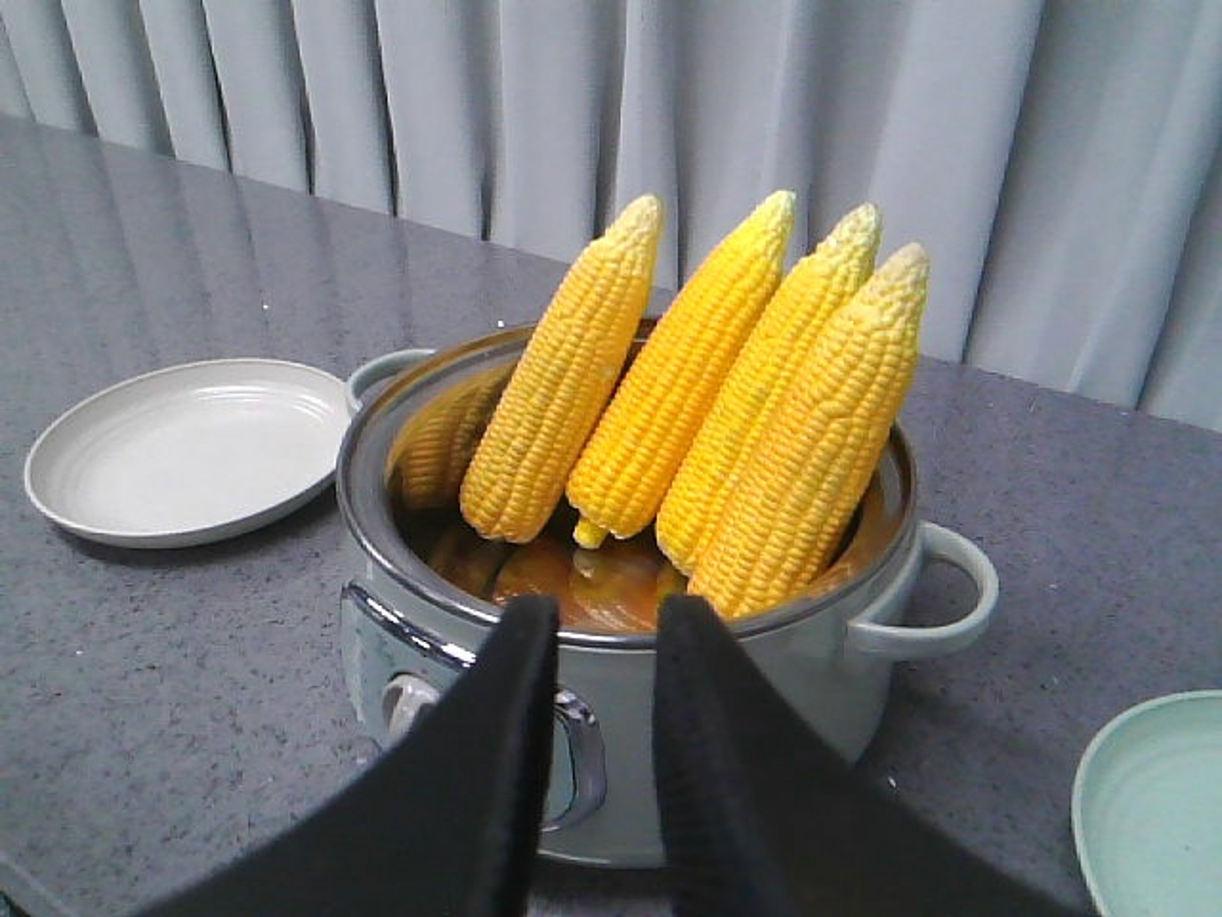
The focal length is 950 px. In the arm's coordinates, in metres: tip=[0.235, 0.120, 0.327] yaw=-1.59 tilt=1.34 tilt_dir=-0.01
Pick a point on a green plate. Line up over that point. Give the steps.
Green plate: at (1148, 784)
Going straight down, the gripper lands: below the picture
Offset right in the picture ~ 0.228 m
Offset up in the picture ~ 0.165 m
Picture right, in the arm's axes = (cos(yaw), sin(yaw)) = (cos(-1.59), sin(-1.59)) = (-0.019, -1.000)
Picture up, in the arm's axes = (-sin(yaw), cos(yaw)) = (1.000, -0.019)
Move = offset right * picture right + offset up * picture up = 0.228 * (-0.019, -1.000) + 0.165 * (1.000, -0.019) = (0.161, -0.231) m
New position = tip + move = (0.235, 0.120) + (0.161, -0.231) = (0.396, -0.111) m
Distance to move = sqrt(0.161**2 + (-0.231)**2) = 0.282 m
Lined up already (within 0.02 m)? 0.282 >= 0.02, so no
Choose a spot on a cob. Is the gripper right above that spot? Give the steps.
Cob: at (631, 459)
Going straight down, the gripper lands: below the picture
Offset right in the picture ~ 0.011 m
Offset up in the picture ~ 0.273 m
Picture right, in the arm's axes = (cos(yaw), sin(yaw)) = (cos(-1.59), sin(-1.59)) = (-0.019, -1.000)
Picture up, in the arm's axes = (-sin(yaw), cos(yaw)) = (1.000, -0.019)
Move = offset right * picture right + offset up * picture up = 0.011 * (-0.019, -1.000) + 0.273 * (1.000, -0.019) = (0.273, -0.016) m
New position = tip + move = (0.235, 0.120) + (0.273, -0.016) = (0.508, 0.104) m
Distance to move = sqrt(0.273**2 + (-0.016)**2) = 0.273 m
Lined up (within 0.02 m)? 0.273 >= 0.02, so no
